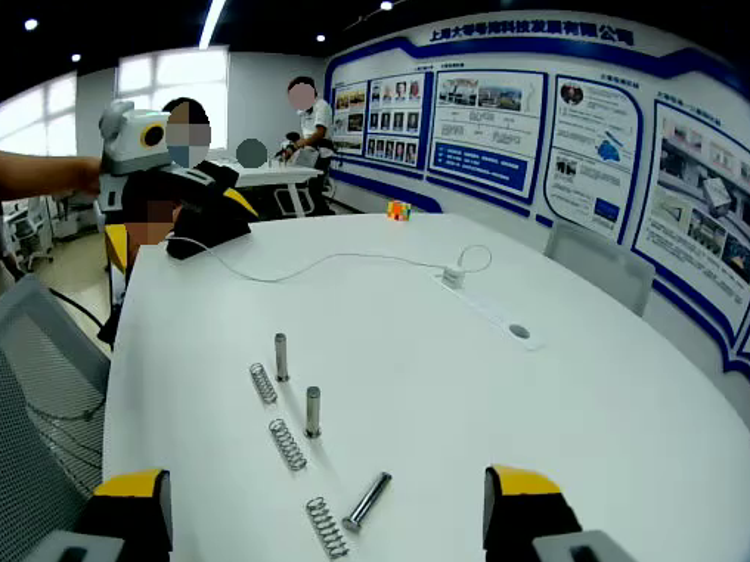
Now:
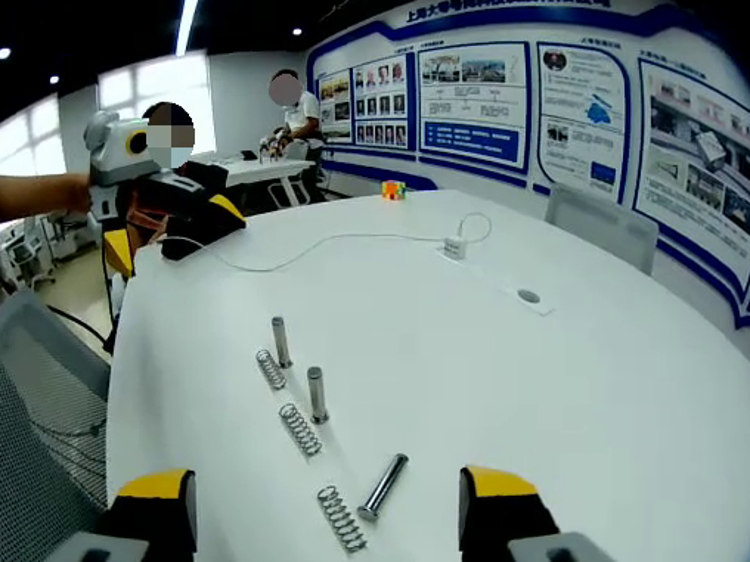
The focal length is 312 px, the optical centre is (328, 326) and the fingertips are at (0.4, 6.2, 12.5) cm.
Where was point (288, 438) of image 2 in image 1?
[275, 451]
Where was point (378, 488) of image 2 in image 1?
[362, 503]
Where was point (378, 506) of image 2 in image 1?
[361, 519]
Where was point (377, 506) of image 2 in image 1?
[360, 519]
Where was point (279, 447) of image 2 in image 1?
[265, 459]
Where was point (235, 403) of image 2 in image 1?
[228, 412]
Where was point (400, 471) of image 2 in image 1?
[384, 488]
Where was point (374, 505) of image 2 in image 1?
[357, 517]
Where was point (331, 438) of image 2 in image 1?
[322, 453]
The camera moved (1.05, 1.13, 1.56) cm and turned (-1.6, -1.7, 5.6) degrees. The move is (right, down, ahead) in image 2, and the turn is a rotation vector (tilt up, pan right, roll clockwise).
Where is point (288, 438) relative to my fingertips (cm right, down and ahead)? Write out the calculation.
Match in image 1: (275, 451)
Lens distortion: small
Without the rotation = (275, 451) rotated by (1.6, 1.7, -5.6) degrees = (297, 445)
Parallax in x = 297 − 288 = 9 px, too small to triangulate
Depth ≈ 25.1 cm
Right of the camera ≈ -3.4 cm
Down from the camera ≈ 9.5 cm
From the fingertips = (right, down, depth) − fingertips = (-3.4, 9.5, 25.1) − (0.4, 6.2, 12.5) = (-3.8, 3.3, 12.6) cm
If I closed now, would that point be between the fingertips? no
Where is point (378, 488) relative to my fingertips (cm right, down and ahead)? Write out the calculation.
Match in image 1: (362, 503)
Lens distortion: too large to triangulate
Depth ≈ 19.9 cm
Right of the camera ≈ 3.6 cm
Down from the camera ≈ 11.6 cm
From the fingertips = (right, down, depth) − fingertips = (3.6, 11.6, 19.9) − (0.4, 6.2, 12.5) = (3.2, 5.4, 7.4) cm
If I closed now, would that point be between the fingertips? no
